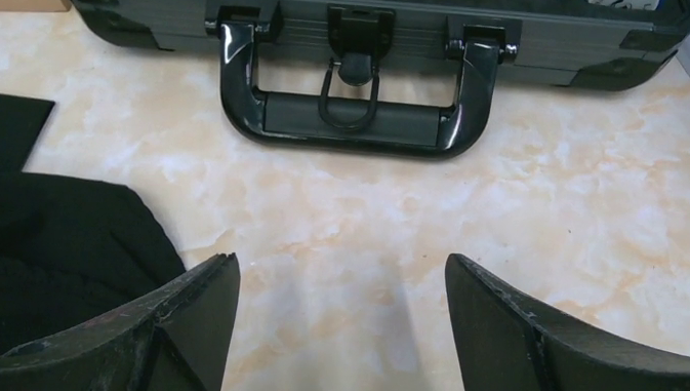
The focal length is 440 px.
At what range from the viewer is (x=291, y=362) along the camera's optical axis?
0.607 ft

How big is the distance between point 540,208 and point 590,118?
72 millimetres

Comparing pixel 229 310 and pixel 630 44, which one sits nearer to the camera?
pixel 229 310

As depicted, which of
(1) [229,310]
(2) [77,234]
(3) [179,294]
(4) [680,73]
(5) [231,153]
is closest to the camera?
(3) [179,294]

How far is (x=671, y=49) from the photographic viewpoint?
0.222m

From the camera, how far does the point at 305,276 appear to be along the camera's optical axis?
20.4 centimetres

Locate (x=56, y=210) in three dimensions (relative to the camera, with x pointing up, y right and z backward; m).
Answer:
(-0.007, -0.135, -0.208)

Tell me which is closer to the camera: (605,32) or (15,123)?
(605,32)

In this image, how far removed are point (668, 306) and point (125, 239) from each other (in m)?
0.252

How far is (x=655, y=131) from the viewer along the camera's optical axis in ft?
0.814

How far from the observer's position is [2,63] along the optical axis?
0.271 metres

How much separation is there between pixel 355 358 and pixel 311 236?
0.060 metres

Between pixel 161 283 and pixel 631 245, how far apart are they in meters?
0.222

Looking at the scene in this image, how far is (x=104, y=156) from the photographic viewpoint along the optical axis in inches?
9.35

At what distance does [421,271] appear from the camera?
0.205 m

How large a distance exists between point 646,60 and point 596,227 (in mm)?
93

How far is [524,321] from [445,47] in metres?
0.167

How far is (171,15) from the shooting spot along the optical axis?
0.793ft

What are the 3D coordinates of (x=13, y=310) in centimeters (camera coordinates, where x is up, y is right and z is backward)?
(-4.7, -13.4, -17.9)

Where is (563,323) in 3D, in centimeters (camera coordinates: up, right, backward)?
(-2.6, 4.4, -8.8)

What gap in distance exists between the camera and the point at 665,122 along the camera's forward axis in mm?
252

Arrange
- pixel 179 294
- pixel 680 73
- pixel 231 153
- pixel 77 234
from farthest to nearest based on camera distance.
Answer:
pixel 680 73, pixel 231 153, pixel 77 234, pixel 179 294

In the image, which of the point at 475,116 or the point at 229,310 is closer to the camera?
the point at 229,310
